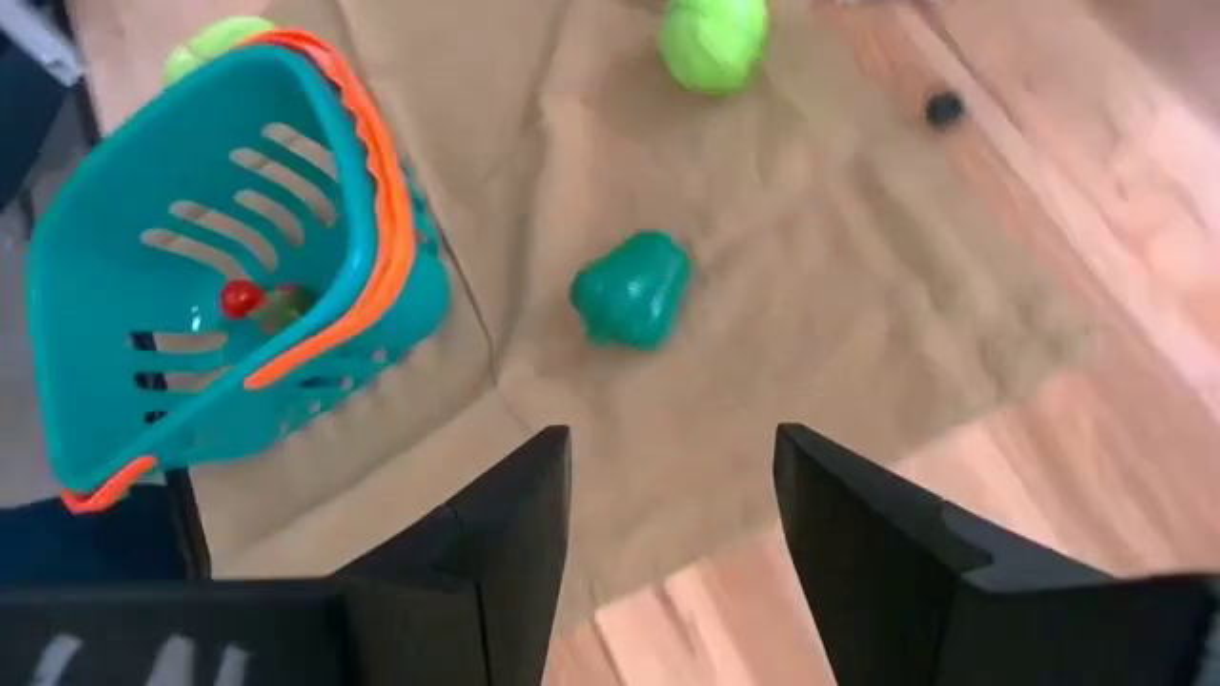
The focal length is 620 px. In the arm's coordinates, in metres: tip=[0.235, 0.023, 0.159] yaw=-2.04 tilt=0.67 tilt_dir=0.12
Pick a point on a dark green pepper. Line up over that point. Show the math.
Dark green pepper: at (630, 288)
Going straight down, the gripper lands at: (807, 455)
Offset right in the picture ~ -0.063 m
Offset up in the picture ~ 0.069 m
Picture right, in the arm's axes = (cos(yaw), sin(yaw)) = (cos(-2.04), sin(-2.04)) = (-0.452, -0.892)
Picture up, in the arm's axes = (-sin(yaw), cos(yaw)) = (0.892, -0.452)
Move = offset right * picture right + offset up * picture up = -0.063 * (-0.452, -0.892) + 0.069 * (0.892, -0.452) = (0.090, 0.025) m
Goal = tip + move = (0.235, 0.023) + (0.090, 0.025) = (0.325, 0.048) m
Length of the move = sqrt(0.090**2 + 0.025**2) = 0.093 m
Already lined up (within 0.02 m)? 0.093 >= 0.02, so no
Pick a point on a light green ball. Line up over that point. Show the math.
Light green ball: at (713, 31)
Going straight down, the gripper lands at: (807, 455)
Offset right in the picture ~ -0.025 m
Offset up in the picture ~ 0.182 m
Picture right, in the arm's axes = (cos(yaw), sin(yaw)) = (cos(-2.04), sin(-2.04)) = (-0.452, -0.892)
Picture up, in the arm's axes = (-sin(yaw), cos(yaw)) = (0.892, -0.452)
Move = offset right * picture right + offset up * picture up = -0.025 * (-0.452, -0.892) + 0.182 * (0.892, -0.452) = (0.174, -0.060) m
Goal = tip + move = (0.235, 0.023) + (0.174, -0.060) = (0.409, -0.037) m
Length of the move = sqrt(0.174**2 + (-0.060)**2) = 0.184 m
Already lined up (within 0.02 m)? 0.184 >= 0.02, so no
